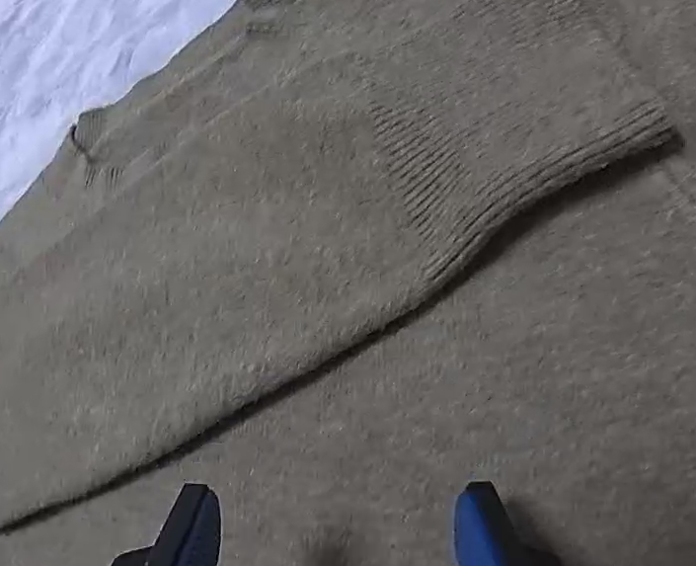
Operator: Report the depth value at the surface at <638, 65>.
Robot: 0.14 m.
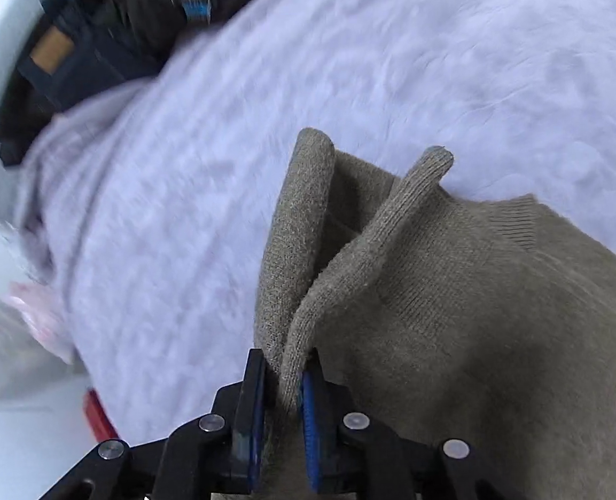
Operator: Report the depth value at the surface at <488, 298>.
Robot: 0.13 m.
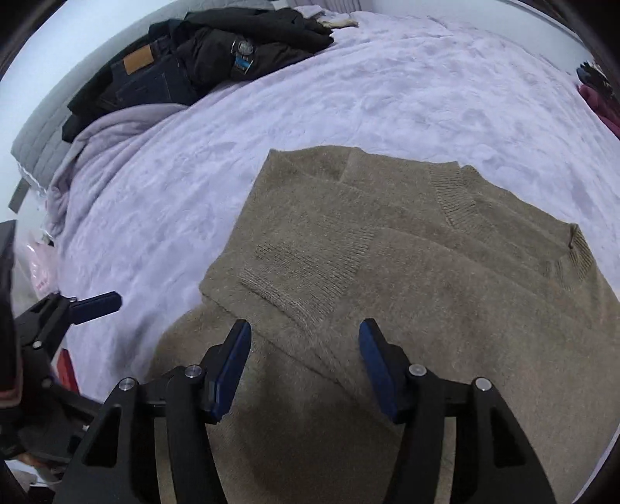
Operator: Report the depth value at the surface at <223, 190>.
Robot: 0.25 m.
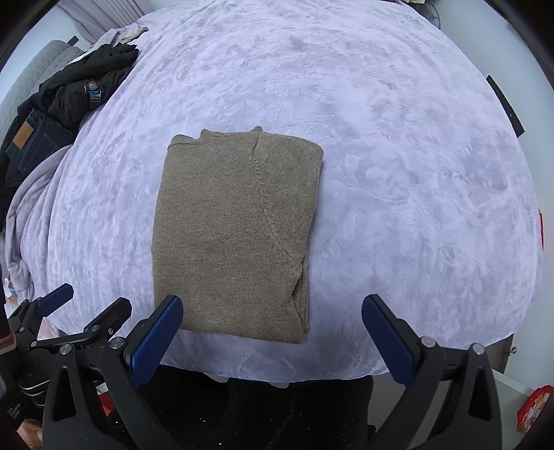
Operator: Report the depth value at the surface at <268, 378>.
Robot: 0.24 m.
